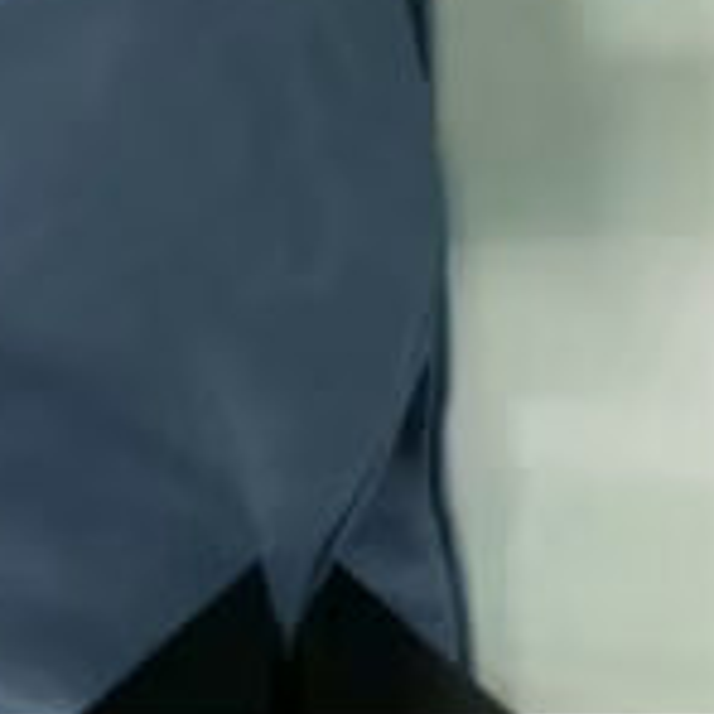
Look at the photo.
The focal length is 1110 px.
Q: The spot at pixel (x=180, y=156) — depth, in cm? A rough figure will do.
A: roughly 21 centimetres
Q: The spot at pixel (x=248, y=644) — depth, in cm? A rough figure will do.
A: roughly 15 centimetres
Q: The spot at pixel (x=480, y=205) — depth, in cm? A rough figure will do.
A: roughly 19 centimetres
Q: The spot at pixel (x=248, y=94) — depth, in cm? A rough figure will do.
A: roughly 20 centimetres
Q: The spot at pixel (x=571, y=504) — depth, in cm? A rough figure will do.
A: roughly 20 centimetres
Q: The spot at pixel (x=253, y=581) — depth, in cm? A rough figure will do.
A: roughly 18 centimetres
